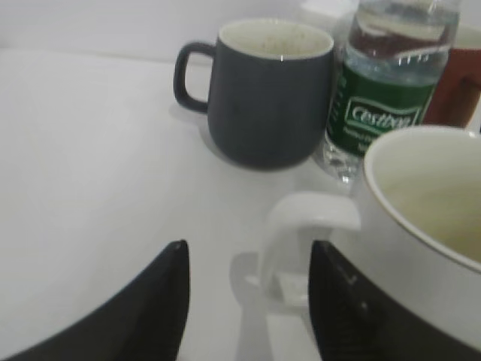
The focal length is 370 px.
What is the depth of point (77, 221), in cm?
21.8
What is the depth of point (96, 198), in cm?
23.4
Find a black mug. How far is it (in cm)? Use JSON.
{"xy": [266, 108], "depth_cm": 23.5}
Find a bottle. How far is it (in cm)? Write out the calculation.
Position in the image: (401, 39)
Edge pixels: (341, 72), (429, 101)
Size in the image = sqrt((429 - 341)**2 + (101 - 72)**2) = 93 px
Actual size ~ 5.5 cm
Distance = focal length * actual size / size in the image = 370 * 5.5 / 93 = 21.9 cm
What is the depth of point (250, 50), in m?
0.282
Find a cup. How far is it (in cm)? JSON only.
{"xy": [406, 229], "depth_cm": 11.0}
